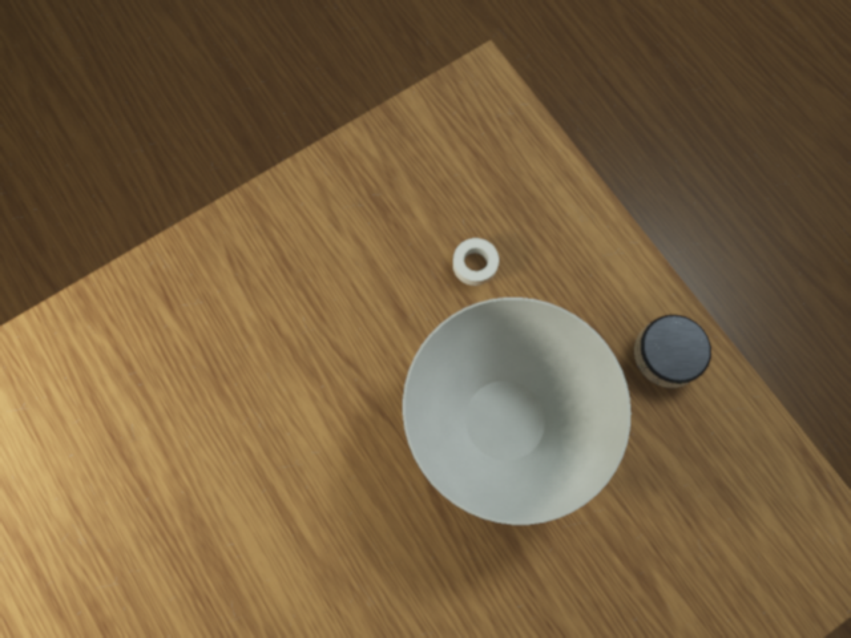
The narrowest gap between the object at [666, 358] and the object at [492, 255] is 192 millimeters.
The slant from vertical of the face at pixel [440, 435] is 35 deg.
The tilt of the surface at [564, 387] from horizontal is 54 deg.
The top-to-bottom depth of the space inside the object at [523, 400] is 111 millimeters.
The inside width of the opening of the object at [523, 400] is 236 millimeters.
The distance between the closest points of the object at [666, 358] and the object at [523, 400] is 86 millimeters.
